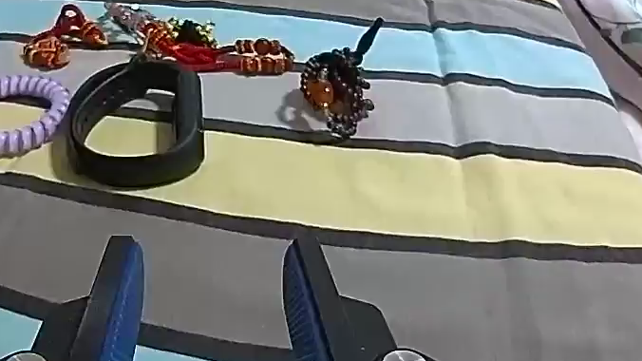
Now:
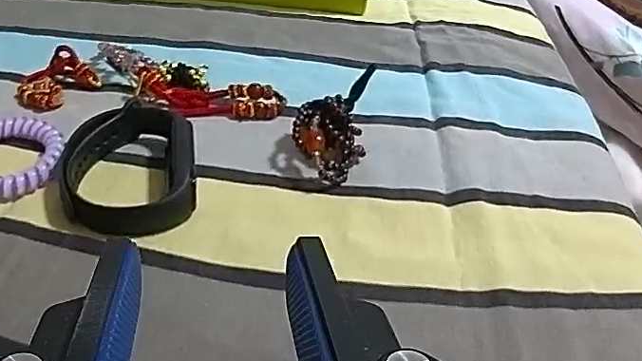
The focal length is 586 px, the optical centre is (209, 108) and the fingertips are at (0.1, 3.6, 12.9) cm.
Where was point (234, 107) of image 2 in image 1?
[241, 63]
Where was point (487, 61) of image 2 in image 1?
[495, 20]
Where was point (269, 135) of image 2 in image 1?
[277, 89]
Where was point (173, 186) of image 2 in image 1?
[180, 137]
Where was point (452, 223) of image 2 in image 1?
[462, 176]
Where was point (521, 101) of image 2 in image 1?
[530, 59]
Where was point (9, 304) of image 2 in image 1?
[14, 255]
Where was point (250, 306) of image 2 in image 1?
[258, 256]
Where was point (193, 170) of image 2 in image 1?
[200, 123]
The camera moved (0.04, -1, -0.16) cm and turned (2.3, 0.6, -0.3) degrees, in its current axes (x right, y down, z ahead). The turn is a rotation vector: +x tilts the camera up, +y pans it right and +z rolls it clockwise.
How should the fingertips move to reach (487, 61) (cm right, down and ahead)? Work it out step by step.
In image 1: (495, 20)
Lens distortion: too large to triangulate
Depth by eye: about 31.1 cm
Right of the camera: about 16.1 cm
Down from the camera: about -2.7 cm
From the fingertips = (right, down, depth) - fingertips = (16.1, -2.7, 31.1) - (0.1, 3.6, 12.9) = (16.0, -6.3, 18.2) cm
Is that point where the fingertips would close? no
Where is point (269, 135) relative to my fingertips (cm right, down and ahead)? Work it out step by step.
In image 1: (277, 89)
Lens distortion: small
Corrected for the turn = (277, 89) rotated by (-2.3, -0.6, 0.3) degrees = (271, 113)
Shift in y = 113 - 135 = -22 px
Pixels from centre = 113 - 108 = 5 px
Depth = (focal length * move down - pixels from centre * move ahead) / shift = (586 * (-1) - 5 * (-0.16)) / (-22) = (-586 - (-0.8)) / (-22) = -585.2 / (-22) = 26.6 cm
Right of the camera = (x - centre x) * depth / focal length = (269 - 209) * 26.6 / 586 = 2.7 cm
Down from the camera = (y - centre y) * depth / focal length = (135 - 108) * 26.6 / 586 = 1.2 cm
From the fingertips = (right, down, depth) - fingertips = (2.7, 1.2, 26.6) - (0.1, 3.6, 12.9) = (2.6, -2.4, 13.7) cm
Is that point where the fingertips would close? no
